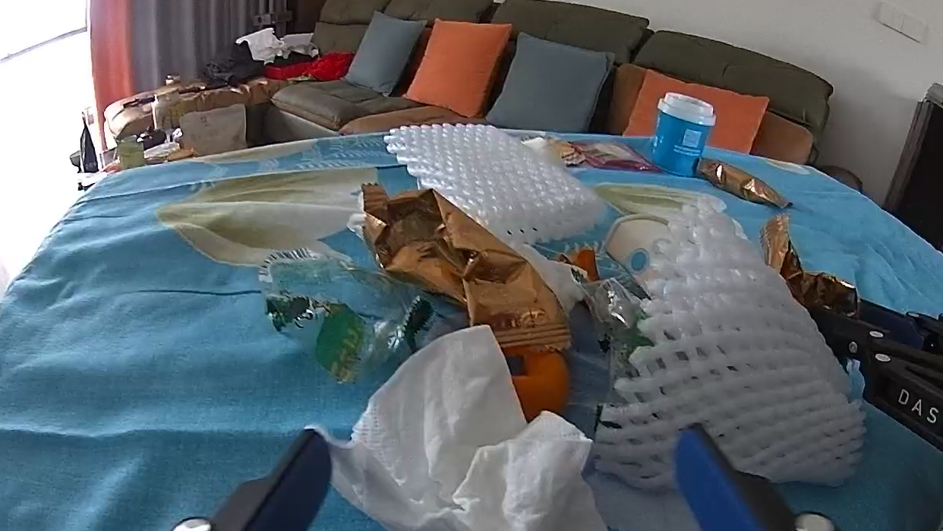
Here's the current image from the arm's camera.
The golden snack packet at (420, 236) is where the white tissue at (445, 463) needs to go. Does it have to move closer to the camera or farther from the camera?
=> farther
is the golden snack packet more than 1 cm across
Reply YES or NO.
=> YES
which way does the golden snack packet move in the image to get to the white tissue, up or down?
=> down
